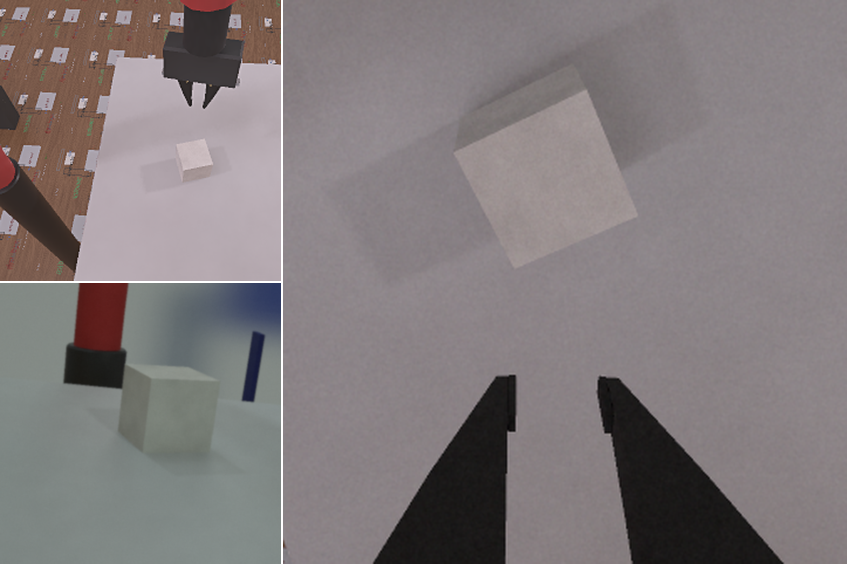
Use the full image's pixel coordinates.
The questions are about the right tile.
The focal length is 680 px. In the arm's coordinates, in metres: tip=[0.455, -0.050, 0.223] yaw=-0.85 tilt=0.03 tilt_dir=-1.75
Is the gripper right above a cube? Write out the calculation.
Cube: pixel (543, 168)
Going straight down, the gripper lands at: (531, 170)
Error right in the picture ≈ 0.006 m
Error up in the picture ≈ 0.000 m
Picture right, in the arm's axes = (cos(yaw), sin(yaw)) = (cos(-0.85), sin(-0.85)) = (0.660, -0.751)
Picture up, in the arm's axes = (-sin(yaw), cos(yaw)) = (0.751, 0.660)
Move = error right * picture right + error up * picture up = 0.006 * (0.660, -0.751) + 0.000 * (0.751, 0.660) = (0.004, -0.005) m
Target = tip + move = (0.455, -0.050) + (0.004, -0.005) = (0.459, -0.055) m
Distance to move = sqrt(0.004^2 + (-0.005)^2) = 0.006 m
Lined up (within 0.02 m)? 0.006 < 0.02, so yes
